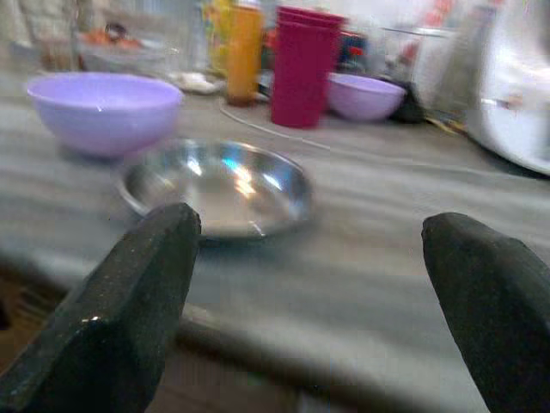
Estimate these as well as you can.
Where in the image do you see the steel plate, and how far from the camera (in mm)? x=216, y=184, 304 mm
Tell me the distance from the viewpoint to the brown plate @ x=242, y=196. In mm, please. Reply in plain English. I can't spot any brown plate.
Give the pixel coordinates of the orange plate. I can't tell, because I don't see any orange plate.
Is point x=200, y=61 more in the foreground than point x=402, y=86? no
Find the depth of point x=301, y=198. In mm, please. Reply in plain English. The camera depth at point x=301, y=198 is 293 mm.
